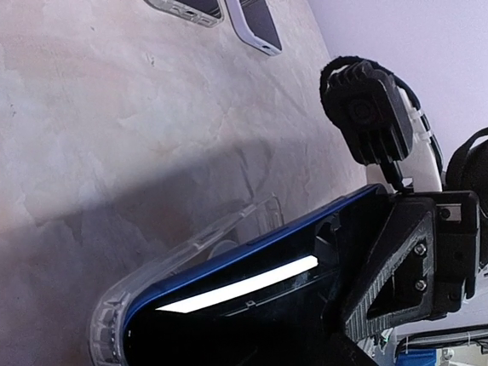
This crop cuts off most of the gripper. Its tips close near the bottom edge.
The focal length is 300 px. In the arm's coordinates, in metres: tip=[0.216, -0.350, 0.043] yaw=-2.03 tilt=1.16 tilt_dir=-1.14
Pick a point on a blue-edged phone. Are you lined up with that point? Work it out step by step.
Blue-edged phone: pixel (241, 341)
Spot straight below the gripper: (237, 353)
Error right in the picture ≈ -0.014 m
Error up in the picture ≈ 0.005 m
Picture right, in the arm's axes = (cos(yaw), sin(yaw)) = (cos(-2.03), sin(-2.03)) = (-0.443, -0.896)
Picture up, in the arm's axes = (-sin(yaw), cos(yaw)) = (0.896, -0.443)
Move = error right · picture right + error up · picture up = -0.014 · (-0.443, -0.896) + 0.005 · (0.896, -0.443) = (0.011, 0.010) m
Goal = tip + move = (0.216, -0.350) + (0.011, 0.010) = (0.227, -0.340) m
Distance to move = √(0.011² + 0.010²) = 0.015 m
Lined up (within 0.02 m)? 0.015 < 0.02, so yes
